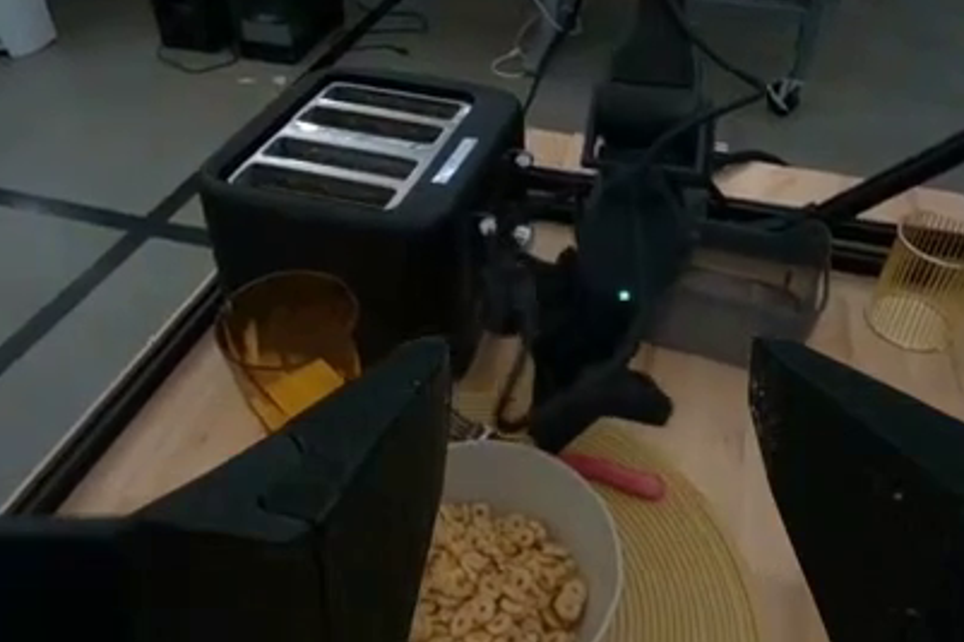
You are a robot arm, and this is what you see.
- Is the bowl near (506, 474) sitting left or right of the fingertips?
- left
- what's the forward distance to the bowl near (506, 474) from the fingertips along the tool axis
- 350 millimeters
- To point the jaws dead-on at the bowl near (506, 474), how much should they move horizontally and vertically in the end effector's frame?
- left by 36 millimeters, then down by 278 millimeters
